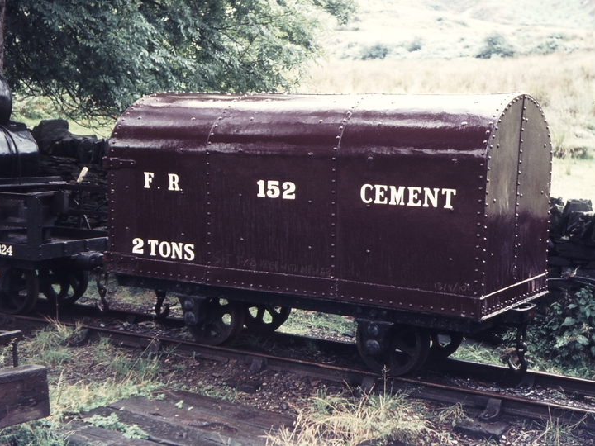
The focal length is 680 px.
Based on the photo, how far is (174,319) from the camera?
834 centimetres

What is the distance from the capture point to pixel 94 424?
18.2ft

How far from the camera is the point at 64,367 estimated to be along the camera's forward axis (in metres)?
7.05

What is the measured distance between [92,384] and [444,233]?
142 inches

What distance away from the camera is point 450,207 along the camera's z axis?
557 centimetres

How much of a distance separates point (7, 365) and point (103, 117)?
316 inches

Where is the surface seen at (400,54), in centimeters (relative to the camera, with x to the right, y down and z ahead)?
(412, -673, 2721)

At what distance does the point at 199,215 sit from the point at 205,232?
0.61 ft

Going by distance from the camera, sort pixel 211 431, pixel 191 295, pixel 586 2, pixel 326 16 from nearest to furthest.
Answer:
pixel 211 431 < pixel 191 295 < pixel 326 16 < pixel 586 2

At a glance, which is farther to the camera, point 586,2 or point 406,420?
point 586,2

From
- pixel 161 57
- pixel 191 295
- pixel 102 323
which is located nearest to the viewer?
pixel 191 295

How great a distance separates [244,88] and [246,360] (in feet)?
24.2

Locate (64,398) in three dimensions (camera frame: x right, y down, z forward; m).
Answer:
(-2.03, 1.53, 5.98)

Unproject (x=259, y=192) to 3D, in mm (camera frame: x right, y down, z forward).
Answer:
(-361, -290, 6549)

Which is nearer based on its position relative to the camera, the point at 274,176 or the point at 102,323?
the point at 274,176

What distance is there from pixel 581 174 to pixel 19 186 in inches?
381

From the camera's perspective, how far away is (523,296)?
644cm

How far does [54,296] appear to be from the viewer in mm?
9160

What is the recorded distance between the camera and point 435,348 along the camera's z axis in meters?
6.80

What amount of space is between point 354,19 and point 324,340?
28061 millimetres

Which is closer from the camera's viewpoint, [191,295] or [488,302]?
[488,302]

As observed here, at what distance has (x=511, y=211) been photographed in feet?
19.8

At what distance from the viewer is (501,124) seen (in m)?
5.57
